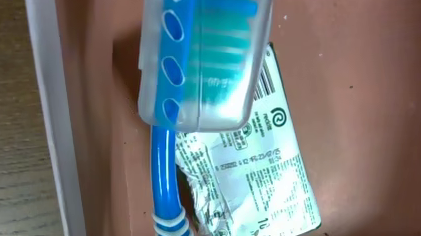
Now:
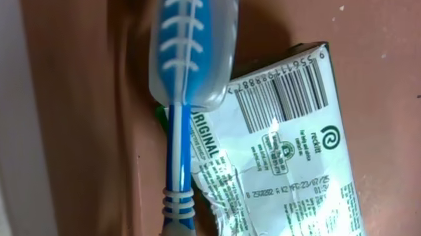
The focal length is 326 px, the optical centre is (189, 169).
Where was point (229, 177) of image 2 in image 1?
[201, 153]
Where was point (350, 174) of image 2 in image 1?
[297, 147]
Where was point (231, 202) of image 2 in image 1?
[203, 175]
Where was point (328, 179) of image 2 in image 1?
[279, 151]
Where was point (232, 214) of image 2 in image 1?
[205, 185]
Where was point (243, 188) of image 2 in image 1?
[212, 162]
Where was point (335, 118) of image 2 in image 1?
[282, 102]
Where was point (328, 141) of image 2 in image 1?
[277, 120]
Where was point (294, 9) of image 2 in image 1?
hidden
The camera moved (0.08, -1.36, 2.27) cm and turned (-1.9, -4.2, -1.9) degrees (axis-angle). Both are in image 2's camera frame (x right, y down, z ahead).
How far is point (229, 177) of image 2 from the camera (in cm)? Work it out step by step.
Same point in image 1: (201, 153)
Lens distortion: small
Without the rotation = (201, 153) rotated by (1.9, 4.2, 1.9) degrees = (226, 143)
Parallax in y = 143 - 177 = -34 px
Pixels from centre = 143 - 169 = -26 px
Depth = (focal length * move down - pixels from centre * move ahead) / parallax = (326 * (-1.36) - (-26) * 2.27) / (-34) = (-443.36 - (-59.02)) / (-34) = -384.34 / (-34) = 11.3 cm
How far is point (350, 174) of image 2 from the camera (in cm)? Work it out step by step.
Same point in image 1: (297, 147)
Lens distortion: small
Without the rotation = (297, 147) rotated by (1.9, 4.2, 1.9) degrees = (325, 139)
Parallax in y = 139 - 174 = -35 px
Pixels from centre = 139 - 169 = -30 px
Depth = (focal length * move down - pixels from centre * move ahead) / parallax = (326 * (-1.36) - (-30) * 2.27) / (-35) = (-443.36 - (-68.1)) / (-35) = -375.26 / (-35) = 10.7 cm
